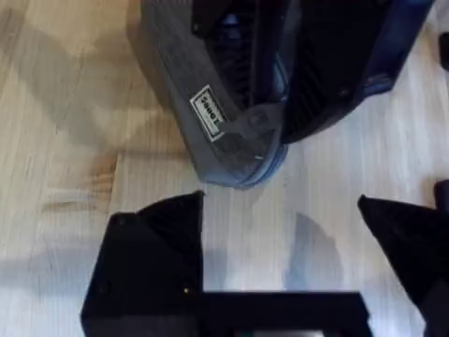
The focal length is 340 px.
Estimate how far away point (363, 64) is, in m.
0.13
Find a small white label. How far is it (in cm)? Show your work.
Position in the image: (206, 107)
Edge pixels: (198, 92), (221, 135)
Size in the image = √((221 - 198)² + (135 - 92)²) = 49 px
Actual size ≈ 3.5 cm
Depth = focal length × actual size / size in the image = 340 × 3.5 / 49 = 24.3 cm
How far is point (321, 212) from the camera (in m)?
0.29
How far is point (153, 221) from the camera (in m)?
0.16
